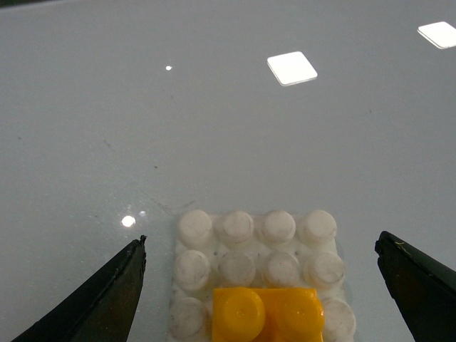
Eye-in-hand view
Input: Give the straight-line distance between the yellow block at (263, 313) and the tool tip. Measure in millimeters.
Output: The straight-line distance between the gripper tips and the yellow block at (263, 313) is 71 millimeters.
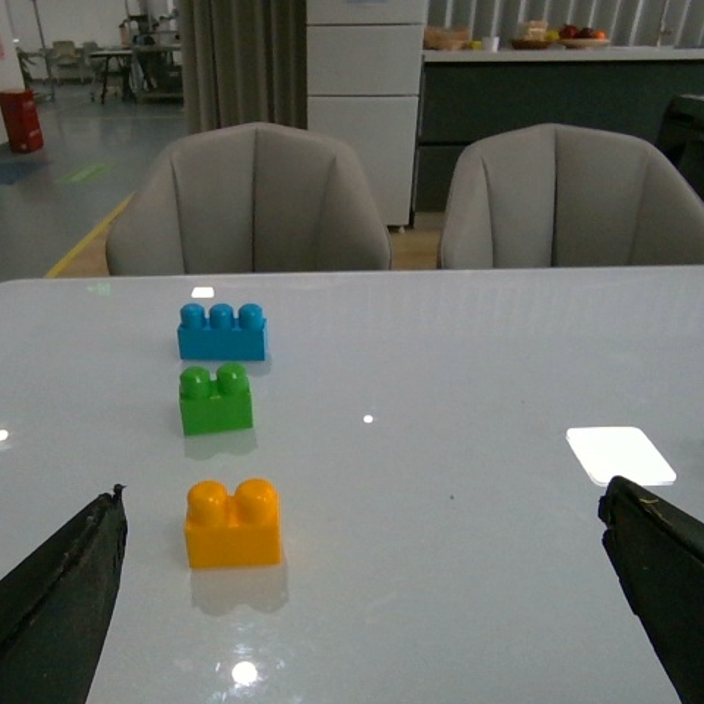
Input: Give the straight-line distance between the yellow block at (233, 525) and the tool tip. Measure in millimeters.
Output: The straight-line distance between the gripper tips and the yellow block at (233, 525) is 295 millimeters.
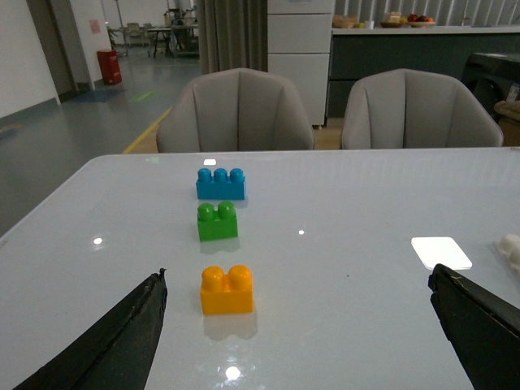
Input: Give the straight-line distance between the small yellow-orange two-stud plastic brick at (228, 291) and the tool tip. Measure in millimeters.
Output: The straight-line distance between the gripper tips and the small yellow-orange two-stud plastic brick at (228, 291) is 296 millimeters.
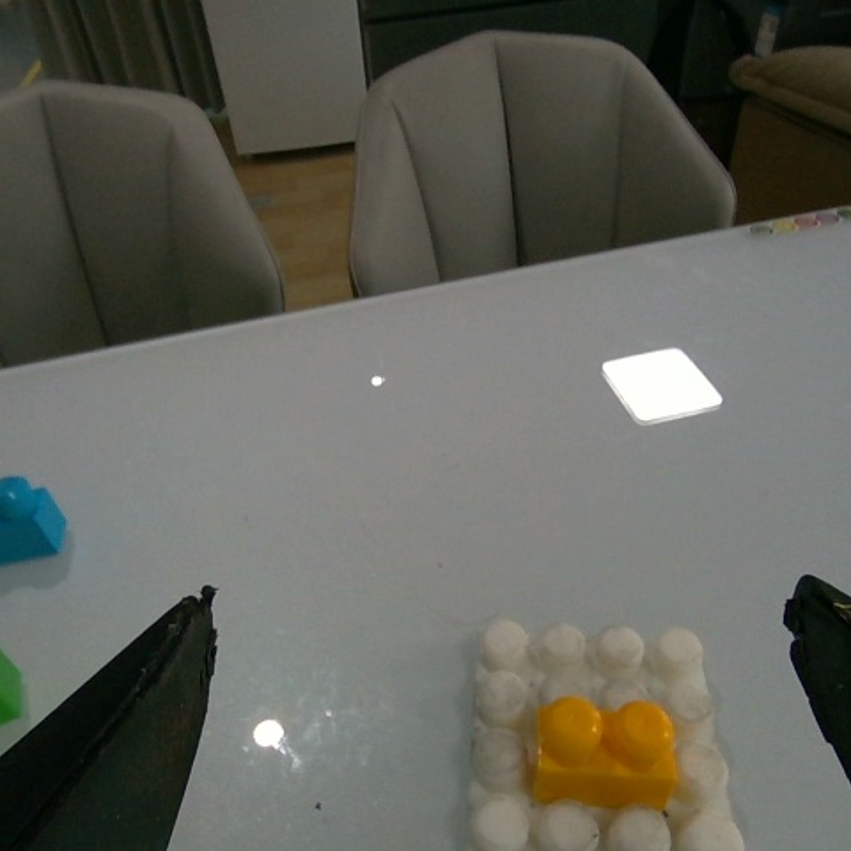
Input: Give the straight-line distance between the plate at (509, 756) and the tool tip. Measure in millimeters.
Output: The straight-line distance between the gripper tips and the plate at (509, 756) is 281 millimeters.
